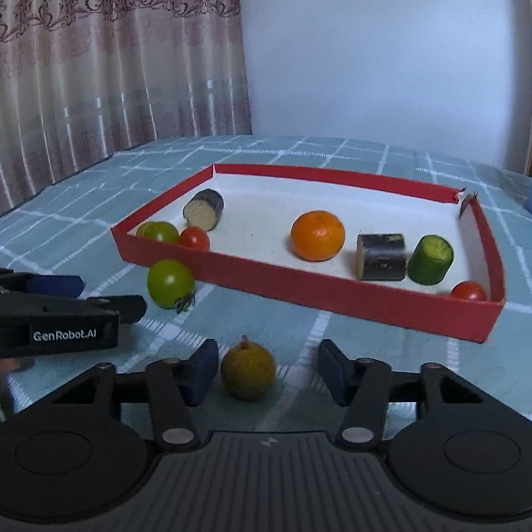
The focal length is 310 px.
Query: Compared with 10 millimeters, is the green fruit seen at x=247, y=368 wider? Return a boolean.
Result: true
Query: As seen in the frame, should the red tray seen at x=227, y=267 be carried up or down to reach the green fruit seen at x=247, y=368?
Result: down
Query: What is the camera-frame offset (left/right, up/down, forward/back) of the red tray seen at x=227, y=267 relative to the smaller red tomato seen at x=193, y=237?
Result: right by 33 millimeters, down by 25 millimeters and back by 35 millimeters
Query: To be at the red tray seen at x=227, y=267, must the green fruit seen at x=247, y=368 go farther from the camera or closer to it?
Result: farther
